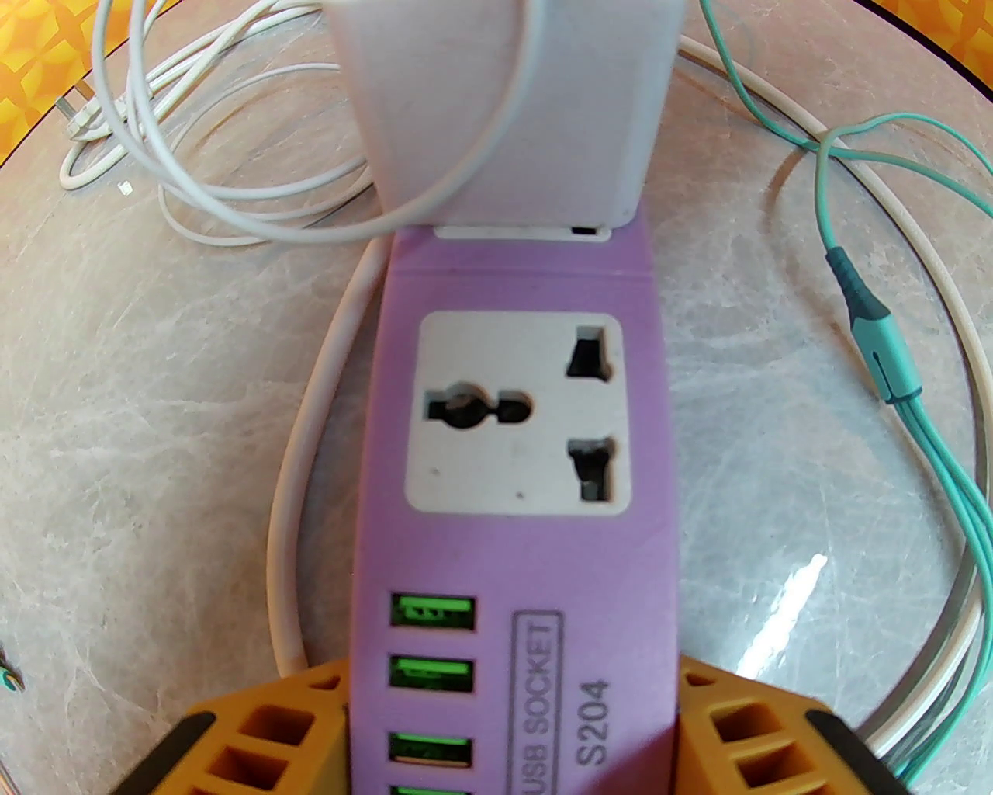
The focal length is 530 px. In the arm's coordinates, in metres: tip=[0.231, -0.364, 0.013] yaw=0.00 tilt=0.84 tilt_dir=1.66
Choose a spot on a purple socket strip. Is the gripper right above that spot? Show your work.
Purple socket strip: pixel (512, 544)
Going straight down, the gripper lands at: (469, 655)
Offset right in the picture ≈ 0.010 m
Offset up in the picture ≈ 0.019 m
Picture right, in the arm's axes = (cos(yaw), sin(yaw)) = (cos(0.00), sin(0.00)) = (1.000, 0.000)
Picture up, in the arm's axes = (-sin(yaw), cos(yaw)) = (0.000, 1.000)
Move = offset right × picture right + offset up × picture up = 0.010 × (1.000, 0.000) + 0.019 × (0.000, 1.000) = (0.010, 0.019) m
New position = tip + move = (0.231, -0.364) + (0.010, 0.019) = (0.241, -0.345) m
Length of the move = √(0.010² + 0.019²) = 0.021 m
Lined up (within 0.02 m)? 0.021 ≥ 0.02, so no
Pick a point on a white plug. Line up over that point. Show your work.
White plug: pixel (567, 124)
Going straight down, the gripper lands at: (469, 655)
Offset right in the picture ≈ 0.020 m
Offset up in the picture ≈ 0.075 m
Picture right, in the arm's axes = (cos(yaw), sin(yaw)) = (cos(0.00), sin(0.00)) = (1.000, 0.000)
Picture up, in the arm's axes = (-sin(yaw), cos(yaw)) = (0.000, 1.000)
Move = offset right × picture right + offset up × picture up = 0.020 × (1.000, 0.000) + 0.075 × (0.000, 1.000) = (0.020, 0.075) m
New position = tip + move = (0.231, -0.364) + (0.020, 0.075) = (0.251, -0.289) m
Length of the move = √(0.020² + 0.075²) = 0.078 m
Lined up before the move (within 0.02 m)? 0.078 ≥ 0.02, so no
